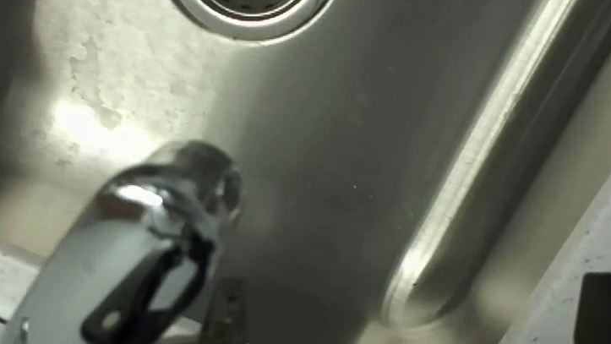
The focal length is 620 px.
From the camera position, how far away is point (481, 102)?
1.240ft

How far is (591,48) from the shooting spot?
0.33m

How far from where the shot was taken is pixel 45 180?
40.8 centimetres

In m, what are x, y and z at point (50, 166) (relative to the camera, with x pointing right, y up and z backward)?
(-0.170, 0.004, -0.410)

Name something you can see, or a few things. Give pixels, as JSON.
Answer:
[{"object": "spout", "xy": [97, 271]}]

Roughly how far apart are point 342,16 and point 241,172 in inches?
4.66

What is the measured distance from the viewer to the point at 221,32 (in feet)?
1.30

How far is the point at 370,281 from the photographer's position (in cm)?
41.2

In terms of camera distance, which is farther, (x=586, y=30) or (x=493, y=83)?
(x=493, y=83)

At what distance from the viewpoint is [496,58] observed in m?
0.37

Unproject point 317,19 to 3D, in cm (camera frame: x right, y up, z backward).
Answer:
(0.7, 9.3, -38.7)

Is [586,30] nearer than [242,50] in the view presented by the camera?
Yes

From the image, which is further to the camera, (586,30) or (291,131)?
(291,131)

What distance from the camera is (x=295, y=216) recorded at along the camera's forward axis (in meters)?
0.42

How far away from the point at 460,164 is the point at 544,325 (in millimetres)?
145

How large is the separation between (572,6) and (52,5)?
0.31m

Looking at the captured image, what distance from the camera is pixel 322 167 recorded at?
0.41m

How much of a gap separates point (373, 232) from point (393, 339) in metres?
0.07
